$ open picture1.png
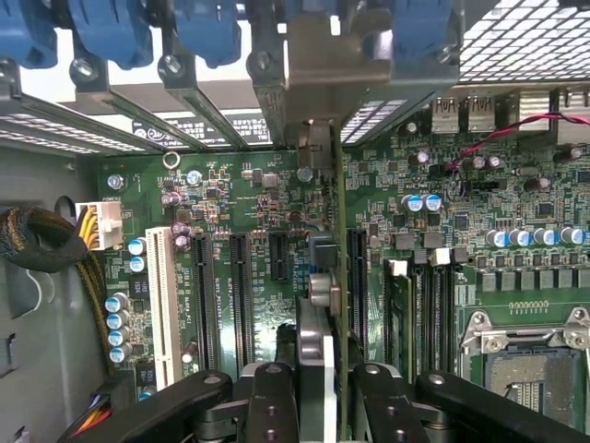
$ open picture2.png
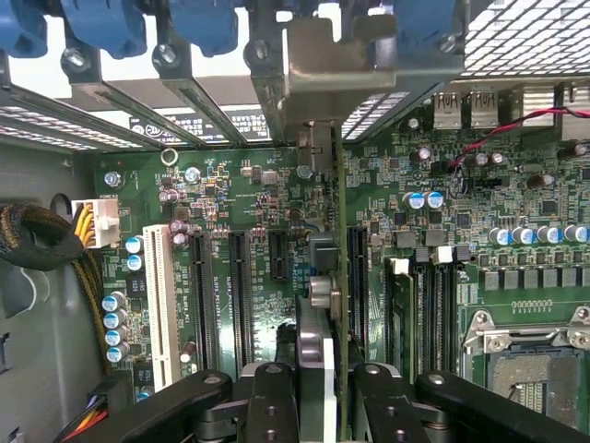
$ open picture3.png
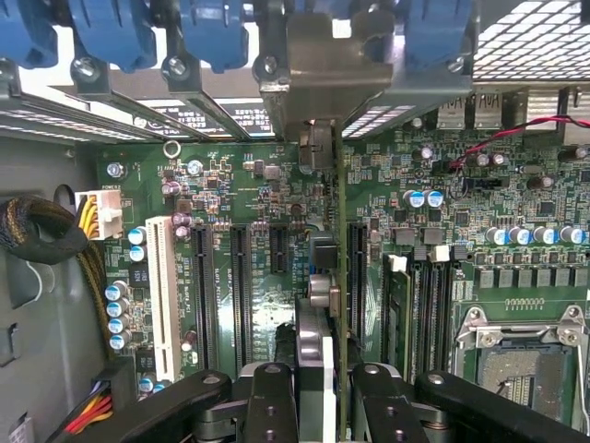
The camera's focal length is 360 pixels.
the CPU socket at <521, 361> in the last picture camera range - 8.0 in
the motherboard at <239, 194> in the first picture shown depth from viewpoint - 7.6 in
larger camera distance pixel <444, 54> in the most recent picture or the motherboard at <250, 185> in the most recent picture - the motherboard at <250, 185> in the most recent picture
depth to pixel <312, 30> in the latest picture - 2.9 in
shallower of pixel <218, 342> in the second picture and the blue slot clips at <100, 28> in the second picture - the blue slot clips at <100, 28> in the second picture
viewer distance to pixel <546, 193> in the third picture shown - 7.6 in
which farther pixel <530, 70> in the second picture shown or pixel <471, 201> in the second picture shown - pixel <471, 201> in the second picture shown
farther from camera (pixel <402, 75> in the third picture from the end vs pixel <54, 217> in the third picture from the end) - pixel <54, 217> in the third picture from the end
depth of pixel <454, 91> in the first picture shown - 6.4 in
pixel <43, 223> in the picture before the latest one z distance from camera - 5.8 in
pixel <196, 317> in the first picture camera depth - 7.7 in
